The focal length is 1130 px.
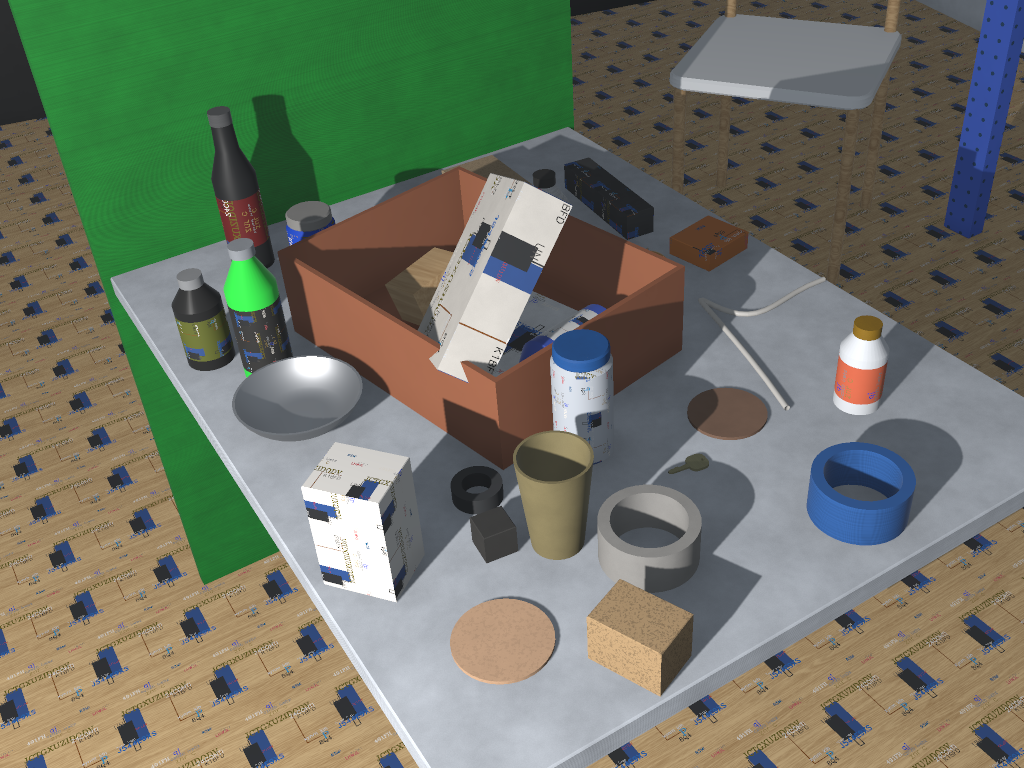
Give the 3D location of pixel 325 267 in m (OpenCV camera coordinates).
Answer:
(-0.240, -0.150, 1.457)

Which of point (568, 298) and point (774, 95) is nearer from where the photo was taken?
point (568, 298)

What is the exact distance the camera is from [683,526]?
1.114m

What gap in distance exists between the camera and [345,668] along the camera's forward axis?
1825 millimetres

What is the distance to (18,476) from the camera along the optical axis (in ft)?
7.413

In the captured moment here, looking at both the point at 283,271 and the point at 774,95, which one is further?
the point at 774,95

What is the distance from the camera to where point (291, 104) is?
1.628m

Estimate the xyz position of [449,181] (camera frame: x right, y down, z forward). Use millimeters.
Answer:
(-85, -277, 1546)

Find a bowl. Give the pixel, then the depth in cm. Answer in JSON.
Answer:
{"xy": [297, 397], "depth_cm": 135.3}

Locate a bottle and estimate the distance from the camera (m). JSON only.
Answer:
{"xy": [861, 367], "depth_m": 1.228}

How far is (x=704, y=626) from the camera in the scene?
1042 mm

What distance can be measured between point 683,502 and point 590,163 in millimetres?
757

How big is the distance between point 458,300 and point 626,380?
23.6 centimetres

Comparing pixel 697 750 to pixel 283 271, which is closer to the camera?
pixel 283 271

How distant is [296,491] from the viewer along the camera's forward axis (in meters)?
1.225

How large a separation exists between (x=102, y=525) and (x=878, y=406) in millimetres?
1481

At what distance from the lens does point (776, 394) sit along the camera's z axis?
1.296 meters

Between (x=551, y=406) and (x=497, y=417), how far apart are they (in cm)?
8.2

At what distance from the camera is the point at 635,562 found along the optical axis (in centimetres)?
105.8
